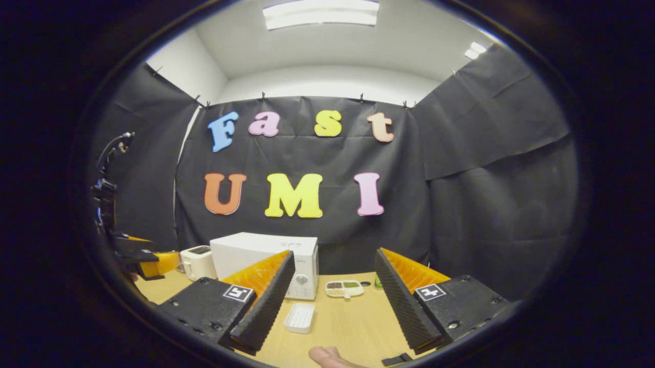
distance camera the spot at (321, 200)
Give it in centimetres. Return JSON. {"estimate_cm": 98.5}
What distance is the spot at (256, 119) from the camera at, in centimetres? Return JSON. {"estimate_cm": 102.2}
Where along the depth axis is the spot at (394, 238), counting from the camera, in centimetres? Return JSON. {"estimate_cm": 93.6}
